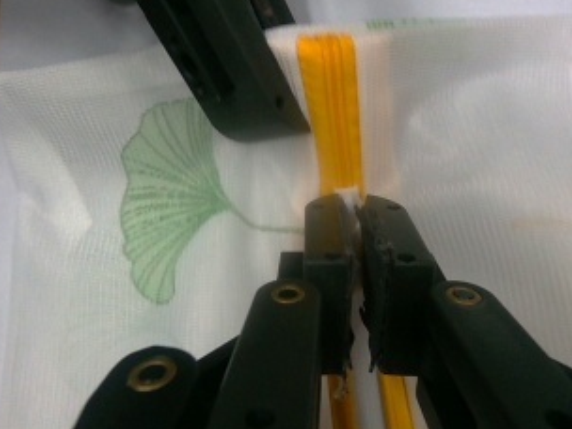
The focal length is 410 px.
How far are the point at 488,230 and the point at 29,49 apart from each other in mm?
160

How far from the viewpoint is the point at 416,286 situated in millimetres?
73

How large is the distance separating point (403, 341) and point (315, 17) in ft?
0.388

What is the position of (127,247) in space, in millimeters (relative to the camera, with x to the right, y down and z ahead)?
(-51, 11, 135)

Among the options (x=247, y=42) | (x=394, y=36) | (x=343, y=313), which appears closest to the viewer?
(x=343, y=313)

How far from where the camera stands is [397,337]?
0.251 feet

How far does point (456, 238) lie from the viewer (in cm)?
11.5

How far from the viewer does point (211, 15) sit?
0.326 ft

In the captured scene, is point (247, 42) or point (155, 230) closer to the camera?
point (247, 42)

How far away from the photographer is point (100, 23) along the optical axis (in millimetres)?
146

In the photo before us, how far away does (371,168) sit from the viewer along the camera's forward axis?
0.389 ft

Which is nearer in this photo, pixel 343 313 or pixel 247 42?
pixel 343 313

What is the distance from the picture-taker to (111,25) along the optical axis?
14.6 cm

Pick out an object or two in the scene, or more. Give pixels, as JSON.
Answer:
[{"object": "orange zipper", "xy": [332, 100]}]

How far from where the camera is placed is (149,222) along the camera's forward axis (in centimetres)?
13.6

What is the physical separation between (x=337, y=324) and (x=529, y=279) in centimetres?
6.7

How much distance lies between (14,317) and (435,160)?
14.2cm

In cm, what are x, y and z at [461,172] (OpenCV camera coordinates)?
(5.3, -1.3, 11.9)
